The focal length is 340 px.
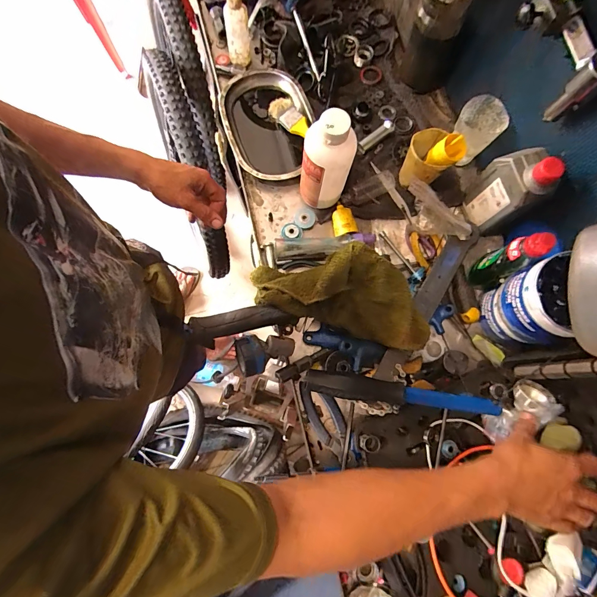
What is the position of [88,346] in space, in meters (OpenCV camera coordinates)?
(-0.161, 0.037, 0.263)

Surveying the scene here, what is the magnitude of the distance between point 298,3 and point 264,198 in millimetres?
385

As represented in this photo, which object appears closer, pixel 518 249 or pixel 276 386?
pixel 518 249

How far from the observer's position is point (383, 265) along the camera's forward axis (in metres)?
0.495

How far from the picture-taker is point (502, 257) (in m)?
0.506

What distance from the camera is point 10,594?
0.152 m

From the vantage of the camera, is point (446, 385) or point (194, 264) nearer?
point (446, 385)

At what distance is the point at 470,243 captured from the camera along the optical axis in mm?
586

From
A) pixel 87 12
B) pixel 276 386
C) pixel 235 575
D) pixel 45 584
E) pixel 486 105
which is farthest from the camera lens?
pixel 87 12

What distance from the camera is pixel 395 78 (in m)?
0.647

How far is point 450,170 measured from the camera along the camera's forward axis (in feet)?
1.996

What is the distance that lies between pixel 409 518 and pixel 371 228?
43.8 cm

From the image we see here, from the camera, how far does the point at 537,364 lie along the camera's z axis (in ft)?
1.571

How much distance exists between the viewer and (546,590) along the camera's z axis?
17.72 inches

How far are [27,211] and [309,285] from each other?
0.341m

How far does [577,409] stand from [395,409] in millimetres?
243

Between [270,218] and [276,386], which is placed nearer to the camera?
[270,218]

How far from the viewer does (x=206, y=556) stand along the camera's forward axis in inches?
9.31

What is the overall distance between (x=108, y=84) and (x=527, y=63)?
1755mm

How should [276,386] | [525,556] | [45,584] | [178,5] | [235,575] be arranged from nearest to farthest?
[45,584], [235,575], [525,556], [178,5], [276,386]

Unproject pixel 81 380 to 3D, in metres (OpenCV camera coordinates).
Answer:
(-0.159, 0.060, 0.252)

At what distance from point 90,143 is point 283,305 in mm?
326

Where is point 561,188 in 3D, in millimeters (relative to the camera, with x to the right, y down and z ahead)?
(358, -150, 467)
